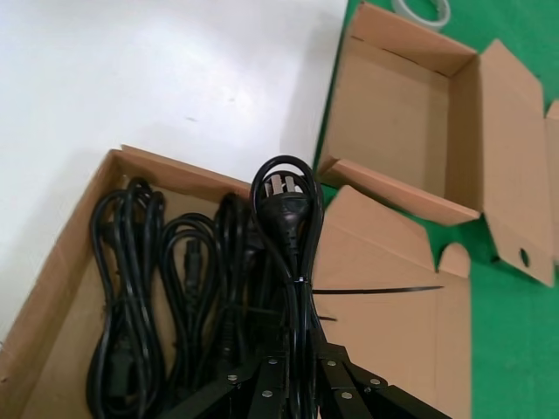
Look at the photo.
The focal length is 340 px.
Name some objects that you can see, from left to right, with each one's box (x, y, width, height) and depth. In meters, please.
1. brown cardboard box: [0, 148, 249, 271], 0.262 m
2. brown cardboard box: [314, 187, 157, 232], 0.347 m
3. brown cardboard box: [319, 3, 235, 282], 0.459 m

